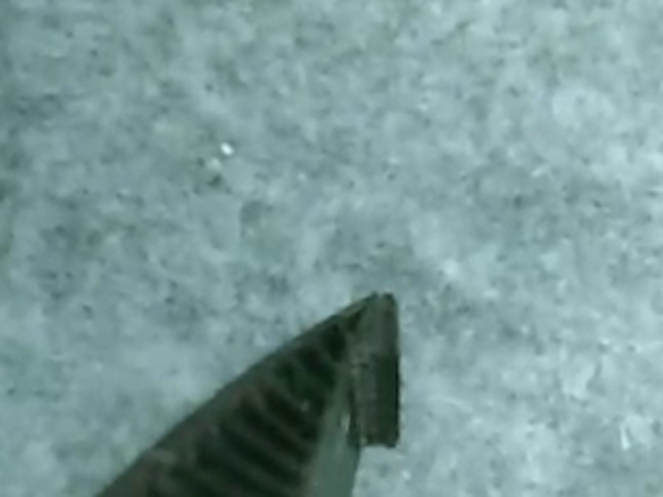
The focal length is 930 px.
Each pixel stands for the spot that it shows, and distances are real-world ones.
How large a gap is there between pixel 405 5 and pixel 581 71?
2.7cm

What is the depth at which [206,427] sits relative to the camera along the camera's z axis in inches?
3.96

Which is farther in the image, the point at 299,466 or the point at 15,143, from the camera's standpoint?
the point at 15,143

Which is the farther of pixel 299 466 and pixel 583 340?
pixel 583 340

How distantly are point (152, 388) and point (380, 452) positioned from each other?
0.032m

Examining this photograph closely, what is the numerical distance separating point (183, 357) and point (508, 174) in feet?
0.167

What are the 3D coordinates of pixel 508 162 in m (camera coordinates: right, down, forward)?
(0.025, -0.012, 0.130)

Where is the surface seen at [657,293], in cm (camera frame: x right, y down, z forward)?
(4.6, 0.7, 13.0)

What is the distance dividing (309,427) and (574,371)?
0.047 meters

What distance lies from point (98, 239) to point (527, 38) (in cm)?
6.5

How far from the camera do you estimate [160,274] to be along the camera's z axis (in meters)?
0.133

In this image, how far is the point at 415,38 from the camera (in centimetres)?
12.9

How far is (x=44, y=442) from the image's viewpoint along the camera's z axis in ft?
0.443

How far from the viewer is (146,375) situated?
5.27 inches

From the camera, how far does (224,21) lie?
0.130 meters

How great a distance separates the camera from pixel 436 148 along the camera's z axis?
13.0 cm

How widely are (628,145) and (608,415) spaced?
3.8 cm

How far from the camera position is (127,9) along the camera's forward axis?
0.429ft

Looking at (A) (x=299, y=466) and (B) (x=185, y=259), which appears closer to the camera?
(A) (x=299, y=466)

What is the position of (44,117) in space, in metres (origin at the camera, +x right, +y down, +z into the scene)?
(-0.038, -0.018, 0.132)

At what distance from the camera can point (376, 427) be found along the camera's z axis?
0.117 meters
